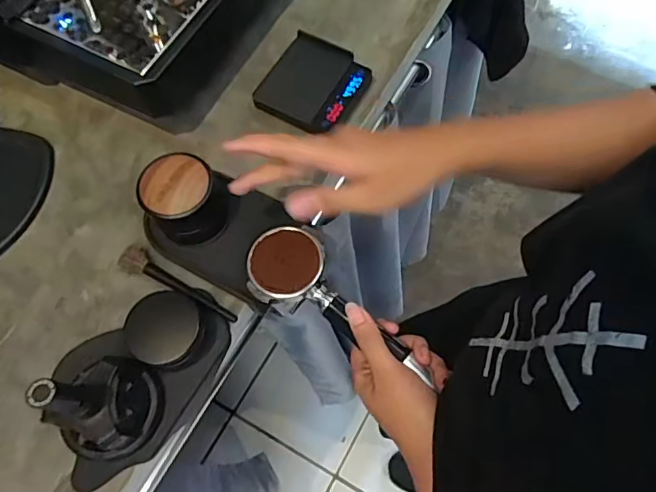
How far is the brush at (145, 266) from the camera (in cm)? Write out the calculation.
Edge pixels: (118, 259), (236, 314)
True size across the line of sight ≈ 11.9 cm
Apparent size = √((236 - 118)² + (314 - 259)²) = 130 px
Focal length ≈ 510 px
Depth = focal length × true size / apparent size = 510 × 11.9 / 130 = 46.7 cm
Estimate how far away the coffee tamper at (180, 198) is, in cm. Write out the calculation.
Edge pixels: (138, 203), (236, 203)
True size across the line of sight ≈ 9.0 cm
Apparent size = 236 - 138 = 98 px
Depth = focal length × true size / apparent size = 510 × 9.0 / 98 = 46.8 cm
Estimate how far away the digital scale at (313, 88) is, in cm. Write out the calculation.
Edge pixels: (339, 46), (287, 123)
True size across the line of sight ≈ 9.9 cm
Apparent size = √((339 - 287)² + (123 - 46)²) = 93 px
Depth = focal length × true size / apparent size = 510 × 9.9 / 93 = 54.3 cm
